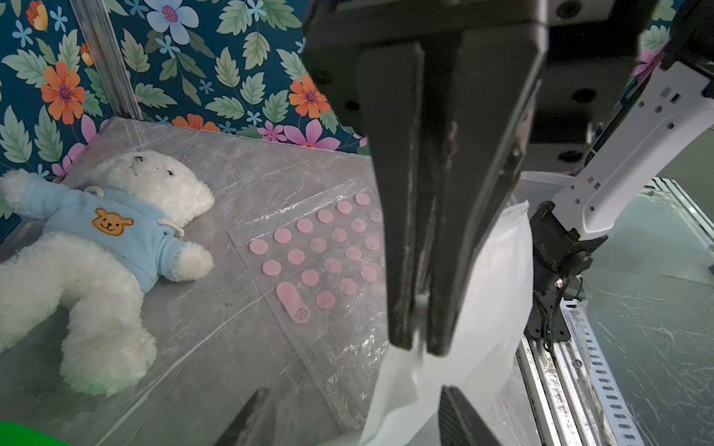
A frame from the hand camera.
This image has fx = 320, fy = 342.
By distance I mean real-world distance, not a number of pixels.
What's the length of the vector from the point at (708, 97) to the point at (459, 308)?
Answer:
35.6 centimetres
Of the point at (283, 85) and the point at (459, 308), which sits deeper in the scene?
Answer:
the point at (283, 85)
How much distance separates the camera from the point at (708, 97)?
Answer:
27.0 centimetres
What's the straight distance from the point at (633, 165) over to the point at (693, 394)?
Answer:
37.0 centimetres
